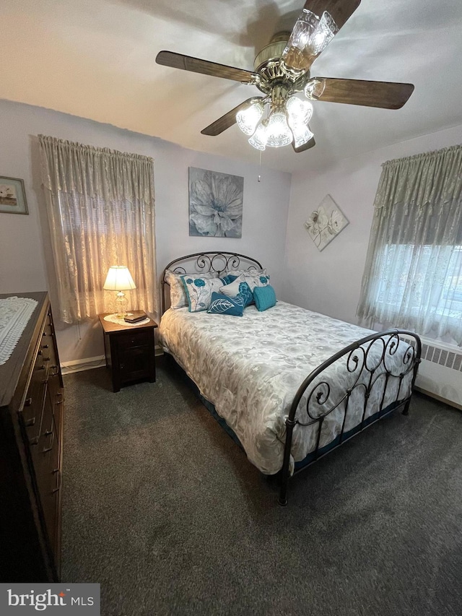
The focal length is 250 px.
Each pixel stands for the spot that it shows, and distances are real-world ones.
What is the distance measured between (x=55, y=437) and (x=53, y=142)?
96.2 inches

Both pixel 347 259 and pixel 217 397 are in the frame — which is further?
pixel 347 259

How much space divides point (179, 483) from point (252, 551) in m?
0.55

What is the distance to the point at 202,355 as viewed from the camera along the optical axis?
6.55 feet

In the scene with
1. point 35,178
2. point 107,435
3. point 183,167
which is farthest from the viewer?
point 183,167

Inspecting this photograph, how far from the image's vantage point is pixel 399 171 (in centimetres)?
253

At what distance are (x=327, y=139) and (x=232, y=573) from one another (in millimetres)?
3393

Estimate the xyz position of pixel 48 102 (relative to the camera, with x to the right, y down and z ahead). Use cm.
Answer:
(-152, -171, 205)

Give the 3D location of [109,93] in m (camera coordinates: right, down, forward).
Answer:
(-0.93, -1.64, 1.89)

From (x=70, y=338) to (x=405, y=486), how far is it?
3.20 meters

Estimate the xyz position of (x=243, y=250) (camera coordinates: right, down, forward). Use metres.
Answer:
(0.19, -0.84, 3.66)

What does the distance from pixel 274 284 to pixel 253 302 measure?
123cm

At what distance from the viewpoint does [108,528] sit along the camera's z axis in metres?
1.29

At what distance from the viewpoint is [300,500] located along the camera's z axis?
147 cm

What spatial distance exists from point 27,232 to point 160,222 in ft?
4.19

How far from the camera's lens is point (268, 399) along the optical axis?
136cm

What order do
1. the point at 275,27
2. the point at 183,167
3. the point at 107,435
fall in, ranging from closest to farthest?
the point at 275,27, the point at 107,435, the point at 183,167

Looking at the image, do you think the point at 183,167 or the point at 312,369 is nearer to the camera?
the point at 312,369

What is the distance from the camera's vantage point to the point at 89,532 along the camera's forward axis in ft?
4.17

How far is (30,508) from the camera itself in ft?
2.75

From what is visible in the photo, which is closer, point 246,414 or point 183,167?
point 246,414

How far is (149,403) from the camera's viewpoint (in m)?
2.29

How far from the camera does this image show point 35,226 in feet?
7.69
